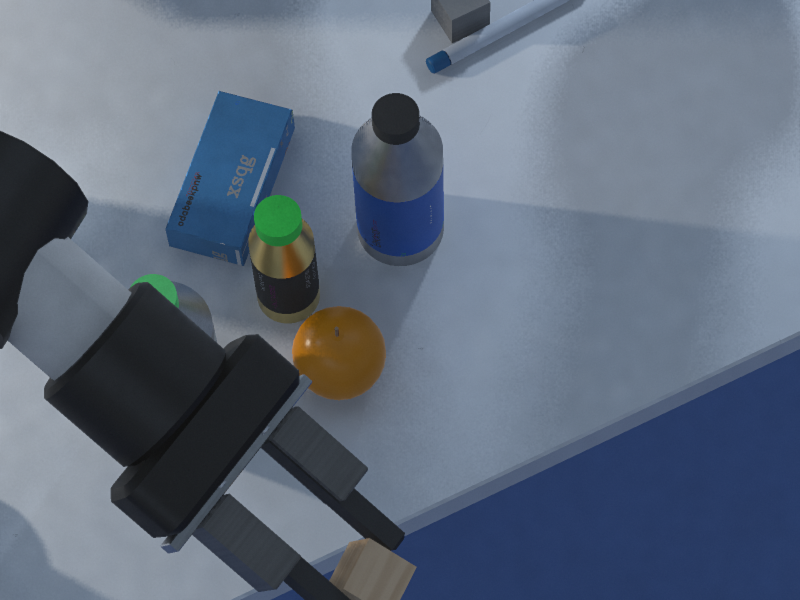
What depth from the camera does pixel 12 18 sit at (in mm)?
1780

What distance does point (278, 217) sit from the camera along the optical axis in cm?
157.7

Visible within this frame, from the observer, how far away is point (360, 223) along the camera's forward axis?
1.666 meters

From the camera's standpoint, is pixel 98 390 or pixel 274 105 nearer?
pixel 98 390

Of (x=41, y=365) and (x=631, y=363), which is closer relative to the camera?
(x=41, y=365)

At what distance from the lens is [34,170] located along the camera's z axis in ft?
3.778

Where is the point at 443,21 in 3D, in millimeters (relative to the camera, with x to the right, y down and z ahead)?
(31, -196, 1757)

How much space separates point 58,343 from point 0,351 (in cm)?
52.2

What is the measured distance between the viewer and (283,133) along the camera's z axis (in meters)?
1.704

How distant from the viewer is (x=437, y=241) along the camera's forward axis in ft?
5.532

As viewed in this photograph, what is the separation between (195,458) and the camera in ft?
3.845

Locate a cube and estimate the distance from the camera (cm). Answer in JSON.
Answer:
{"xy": [371, 572], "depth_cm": 120.3}

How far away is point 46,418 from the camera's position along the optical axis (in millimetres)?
1646

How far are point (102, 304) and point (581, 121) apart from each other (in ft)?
2.110

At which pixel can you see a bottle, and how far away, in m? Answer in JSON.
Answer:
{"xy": [398, 183], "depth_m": 1.588}

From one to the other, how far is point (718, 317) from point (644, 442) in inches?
25.38

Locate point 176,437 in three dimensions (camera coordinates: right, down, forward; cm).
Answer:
(-10.5, 6.4, 117.1)

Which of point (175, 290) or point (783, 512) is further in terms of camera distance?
point (783, 512)

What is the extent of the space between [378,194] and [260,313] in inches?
5.26
